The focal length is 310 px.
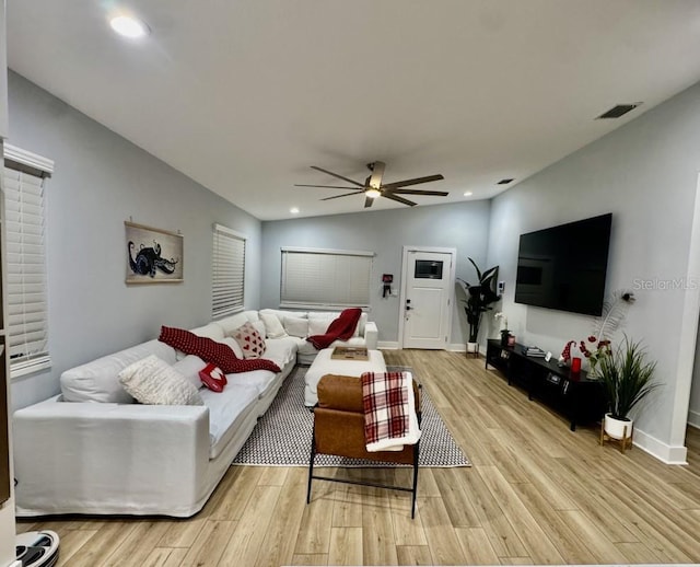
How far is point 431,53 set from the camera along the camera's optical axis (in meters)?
1.72

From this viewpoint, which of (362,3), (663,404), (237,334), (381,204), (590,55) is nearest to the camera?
(362,3)

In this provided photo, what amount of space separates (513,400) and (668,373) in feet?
4.89

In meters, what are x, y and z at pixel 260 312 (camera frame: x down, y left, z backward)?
(0.47, 1.46, -5.14)

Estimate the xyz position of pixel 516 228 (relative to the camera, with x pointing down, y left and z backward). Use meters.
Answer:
(-0.87, -2.63, -4.95)

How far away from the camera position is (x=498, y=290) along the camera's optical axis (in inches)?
216

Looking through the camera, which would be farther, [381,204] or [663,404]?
[381,204]

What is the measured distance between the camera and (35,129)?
1.81 metres

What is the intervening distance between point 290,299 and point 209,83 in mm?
4553

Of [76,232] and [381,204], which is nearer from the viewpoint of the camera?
[76,232]

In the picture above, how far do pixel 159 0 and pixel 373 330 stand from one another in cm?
410

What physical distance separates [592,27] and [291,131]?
1951mm

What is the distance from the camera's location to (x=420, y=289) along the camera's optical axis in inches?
238

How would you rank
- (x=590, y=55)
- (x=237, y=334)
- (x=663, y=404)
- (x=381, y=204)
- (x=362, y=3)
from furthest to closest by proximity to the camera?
(x=381, y=204), (x=237, y=334), (x=663, y=404), (x=590, y=55), (x=362, y=3)

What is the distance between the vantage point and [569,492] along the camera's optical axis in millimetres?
2109

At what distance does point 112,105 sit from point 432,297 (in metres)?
5.29

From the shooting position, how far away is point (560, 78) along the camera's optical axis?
208 centimetres

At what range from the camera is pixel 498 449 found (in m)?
2.62

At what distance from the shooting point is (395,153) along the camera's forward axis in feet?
10.4

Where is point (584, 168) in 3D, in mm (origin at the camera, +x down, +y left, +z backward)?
(-1296, -2634, -3525)

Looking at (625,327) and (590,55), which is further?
(625,327)

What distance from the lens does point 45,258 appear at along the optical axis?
6.24 feet

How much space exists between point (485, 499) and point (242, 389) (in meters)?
1.97
